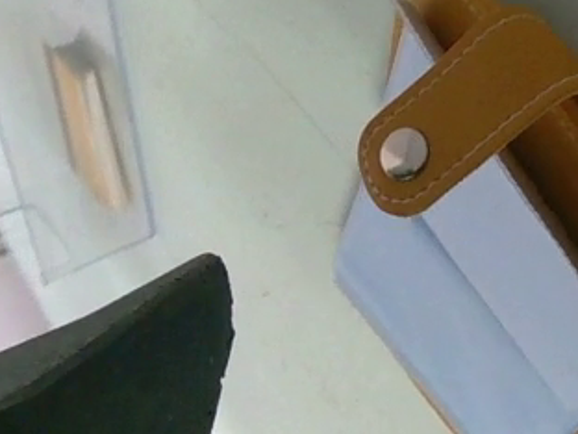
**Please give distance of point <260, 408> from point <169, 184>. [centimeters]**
12.1cm.

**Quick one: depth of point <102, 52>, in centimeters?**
40.9cm.

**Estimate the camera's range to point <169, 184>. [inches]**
15.9in.

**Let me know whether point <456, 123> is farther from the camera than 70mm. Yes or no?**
Yes.

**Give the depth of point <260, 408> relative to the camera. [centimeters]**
41.7cm.

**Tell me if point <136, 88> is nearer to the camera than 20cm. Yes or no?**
No.

